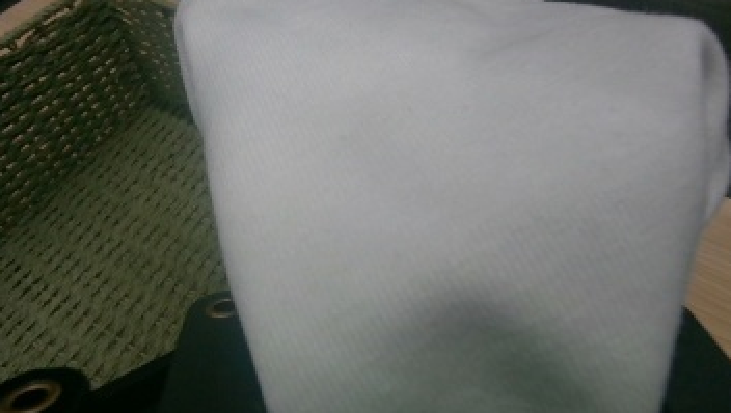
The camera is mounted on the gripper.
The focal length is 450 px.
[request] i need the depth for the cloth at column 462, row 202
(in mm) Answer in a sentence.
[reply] The distance between the lens and the cloth at column 462, row 202 is 55 millimetres.
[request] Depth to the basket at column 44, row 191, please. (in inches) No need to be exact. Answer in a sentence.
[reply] From the lens, the basket at column 44, row 191 is about 14 inches away.
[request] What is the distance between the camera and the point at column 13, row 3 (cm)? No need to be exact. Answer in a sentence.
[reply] The point at column 13, row 3 appears at a camera distance of 149 centimetres.
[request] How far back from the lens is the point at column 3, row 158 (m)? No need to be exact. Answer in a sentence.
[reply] From the viewpoint of this photo, the point at column 3, row 158 is 0.32 metres away.
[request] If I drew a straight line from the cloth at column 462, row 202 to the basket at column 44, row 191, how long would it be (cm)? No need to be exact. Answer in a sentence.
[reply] The segment joining the cloth at column 462, row 202 and the basket at column 44, row 191 has a length of 40 centimetres.
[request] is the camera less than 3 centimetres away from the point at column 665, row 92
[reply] no
